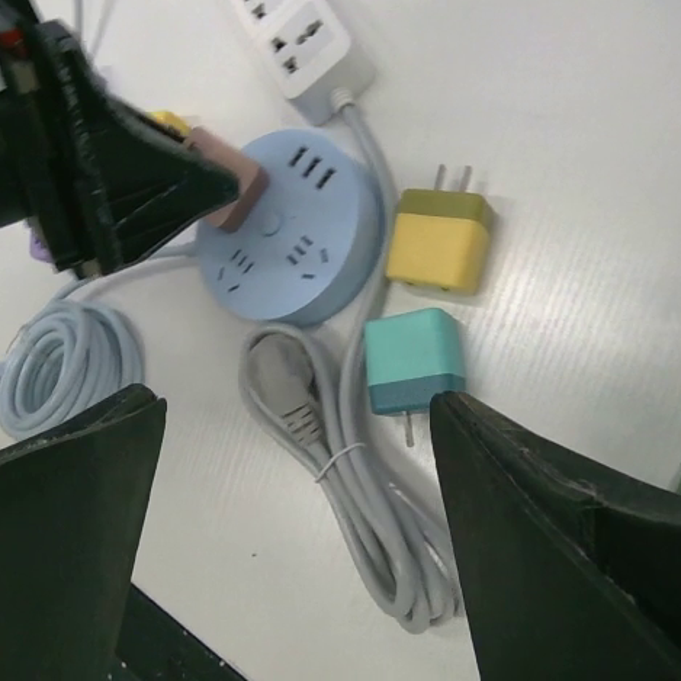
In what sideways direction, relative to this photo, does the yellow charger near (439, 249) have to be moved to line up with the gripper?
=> left
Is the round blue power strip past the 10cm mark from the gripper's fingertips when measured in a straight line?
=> Yes
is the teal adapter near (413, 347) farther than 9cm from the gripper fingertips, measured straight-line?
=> Yes
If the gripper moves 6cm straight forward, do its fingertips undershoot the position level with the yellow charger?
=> Yes
